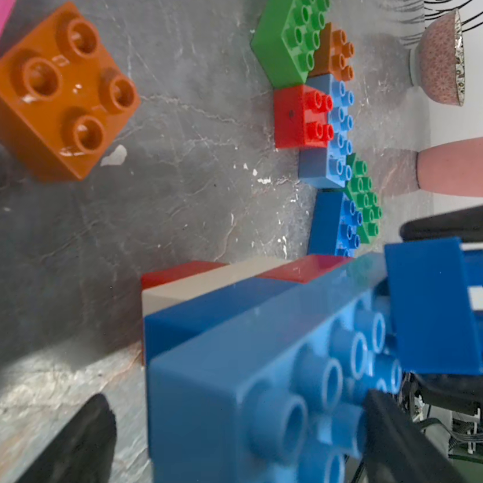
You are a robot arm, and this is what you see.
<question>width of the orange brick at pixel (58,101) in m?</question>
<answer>Roughly 0.04m.</answer>
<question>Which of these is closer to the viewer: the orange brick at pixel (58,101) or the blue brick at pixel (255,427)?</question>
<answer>The blue brick.</answer>
